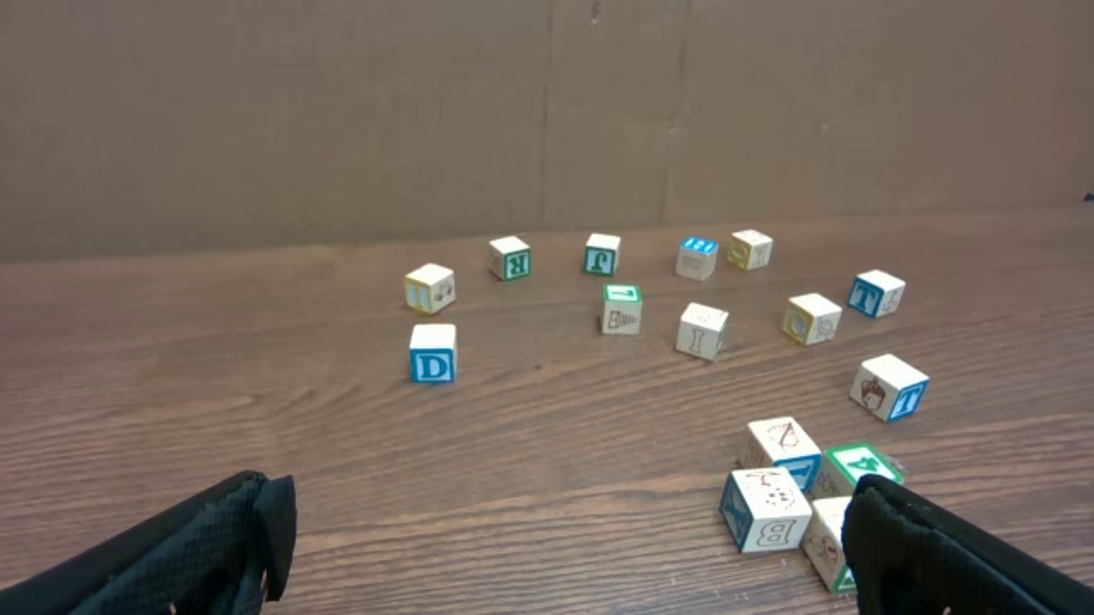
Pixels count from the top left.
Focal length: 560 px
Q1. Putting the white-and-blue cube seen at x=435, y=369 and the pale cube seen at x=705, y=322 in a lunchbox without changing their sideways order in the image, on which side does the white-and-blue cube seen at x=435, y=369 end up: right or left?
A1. left

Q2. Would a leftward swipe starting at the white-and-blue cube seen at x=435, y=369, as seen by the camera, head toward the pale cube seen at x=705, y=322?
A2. no

